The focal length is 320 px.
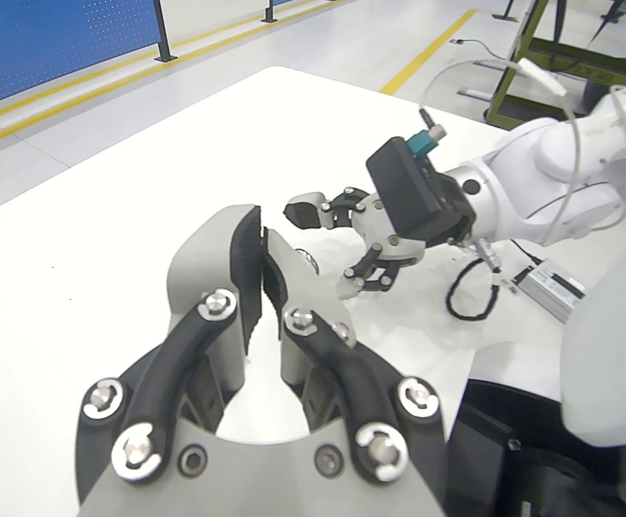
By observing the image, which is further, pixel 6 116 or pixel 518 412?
pixel 6 116

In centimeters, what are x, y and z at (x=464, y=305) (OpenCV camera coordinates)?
(16.5, 5.1, 37.4)

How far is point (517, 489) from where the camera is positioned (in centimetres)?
60.3

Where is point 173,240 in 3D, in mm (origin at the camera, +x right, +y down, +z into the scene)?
(-172, -22, 380)

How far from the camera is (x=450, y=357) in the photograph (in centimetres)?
33.2

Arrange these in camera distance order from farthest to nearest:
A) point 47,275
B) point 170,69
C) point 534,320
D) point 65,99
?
1. point 170,69
2. point 65,99
3. point 534,320
4. point 47,275

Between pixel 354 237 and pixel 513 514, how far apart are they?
1.859 ft

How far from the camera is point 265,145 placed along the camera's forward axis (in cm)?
53.1

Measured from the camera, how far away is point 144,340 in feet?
0.97

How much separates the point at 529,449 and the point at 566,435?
0.249 ft

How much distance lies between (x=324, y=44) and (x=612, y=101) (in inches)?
119.29

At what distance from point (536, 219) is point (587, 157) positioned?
0.189 feet

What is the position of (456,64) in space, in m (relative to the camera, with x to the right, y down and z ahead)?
(1.212, -1.627, 2.688)

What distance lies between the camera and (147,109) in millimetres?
1748

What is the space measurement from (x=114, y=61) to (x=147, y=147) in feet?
7.61

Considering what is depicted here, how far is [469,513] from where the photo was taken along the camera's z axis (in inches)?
23.43

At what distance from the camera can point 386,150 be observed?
22.2cm

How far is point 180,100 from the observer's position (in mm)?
1850

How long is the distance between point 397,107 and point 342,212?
453mm

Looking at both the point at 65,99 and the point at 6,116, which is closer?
the point at 6,116

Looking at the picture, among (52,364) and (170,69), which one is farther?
(170,69)

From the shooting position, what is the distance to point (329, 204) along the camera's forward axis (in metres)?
0.34

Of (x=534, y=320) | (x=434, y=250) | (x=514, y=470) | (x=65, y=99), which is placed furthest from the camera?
(x=65, y=99)
